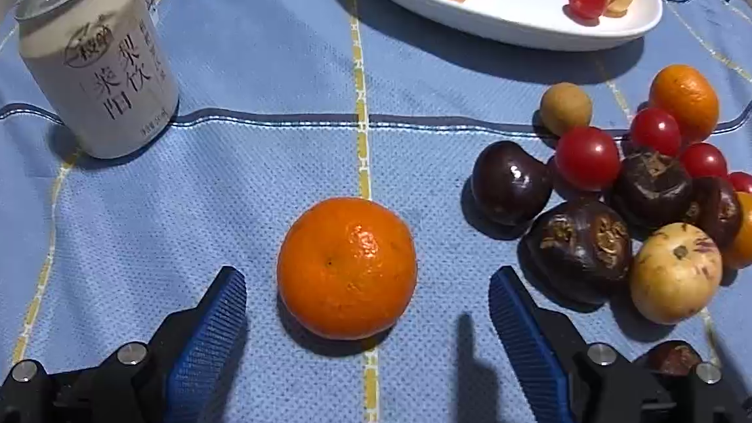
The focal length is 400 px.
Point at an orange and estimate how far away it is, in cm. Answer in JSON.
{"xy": [348, 255], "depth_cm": 11.4}
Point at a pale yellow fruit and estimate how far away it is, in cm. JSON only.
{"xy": [563, 104], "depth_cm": 17.1}
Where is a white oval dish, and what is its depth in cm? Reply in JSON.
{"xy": [520, 9], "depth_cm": 24.7}
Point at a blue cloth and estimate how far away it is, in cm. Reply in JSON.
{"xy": [49, 258], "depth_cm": 14.4}
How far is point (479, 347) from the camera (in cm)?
13.2
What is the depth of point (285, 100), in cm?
20.0
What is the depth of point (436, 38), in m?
0.230
